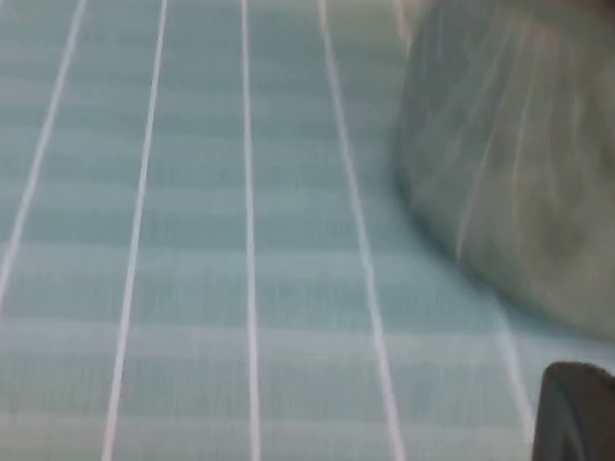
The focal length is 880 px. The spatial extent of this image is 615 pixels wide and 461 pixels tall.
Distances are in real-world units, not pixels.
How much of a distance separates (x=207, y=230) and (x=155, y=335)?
68 millimetres

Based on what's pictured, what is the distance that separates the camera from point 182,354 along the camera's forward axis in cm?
33.8

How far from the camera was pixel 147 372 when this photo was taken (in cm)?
33.0

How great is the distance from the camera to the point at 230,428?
1.034 ft

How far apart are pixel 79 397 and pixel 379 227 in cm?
16.1

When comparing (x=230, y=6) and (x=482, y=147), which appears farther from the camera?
(x=230, y=6)

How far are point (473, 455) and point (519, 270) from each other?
0.085 meters

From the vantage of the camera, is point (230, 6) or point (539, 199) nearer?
point (539, 199)

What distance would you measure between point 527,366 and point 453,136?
0.320 feet

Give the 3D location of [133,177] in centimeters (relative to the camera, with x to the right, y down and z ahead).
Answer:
(-8.3, -2.5, 42.0)

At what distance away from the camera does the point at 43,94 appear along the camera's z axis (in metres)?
0.467

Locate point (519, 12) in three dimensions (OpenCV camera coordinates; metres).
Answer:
(0.074, -0.077, 0.315)

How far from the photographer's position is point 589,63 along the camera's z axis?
30.3cm

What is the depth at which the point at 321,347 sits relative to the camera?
0.349 m

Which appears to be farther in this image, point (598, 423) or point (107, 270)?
point (107, 270)

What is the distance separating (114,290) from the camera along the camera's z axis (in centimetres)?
36.0

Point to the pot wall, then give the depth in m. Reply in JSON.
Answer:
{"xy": [561, 177], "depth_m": 0.334}

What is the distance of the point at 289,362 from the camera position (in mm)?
342
